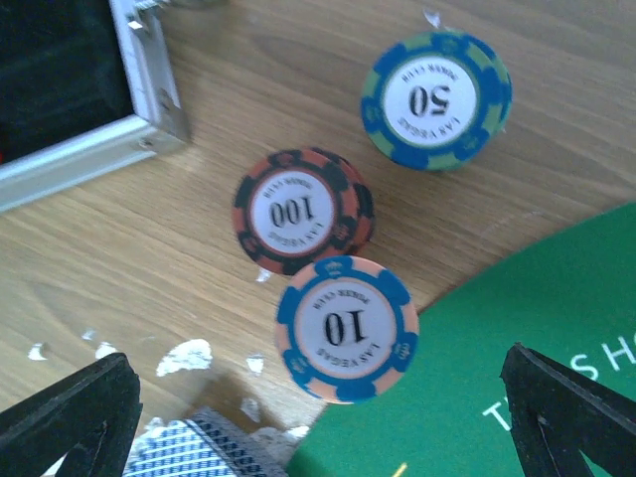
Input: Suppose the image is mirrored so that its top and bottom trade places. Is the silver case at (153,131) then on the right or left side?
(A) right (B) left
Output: (B) left
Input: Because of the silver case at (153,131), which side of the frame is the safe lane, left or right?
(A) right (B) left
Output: (A) right
